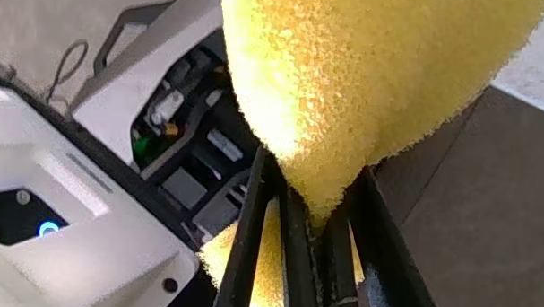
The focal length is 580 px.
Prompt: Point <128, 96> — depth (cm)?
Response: ~116 cm

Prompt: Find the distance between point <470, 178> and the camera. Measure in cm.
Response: ~124 cm

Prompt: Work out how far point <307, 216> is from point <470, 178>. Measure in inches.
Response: ~48 in

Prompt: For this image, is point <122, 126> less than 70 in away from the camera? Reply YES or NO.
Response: YES

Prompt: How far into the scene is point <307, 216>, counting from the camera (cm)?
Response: ~11 cm

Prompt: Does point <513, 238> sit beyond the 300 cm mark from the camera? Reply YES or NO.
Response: NO

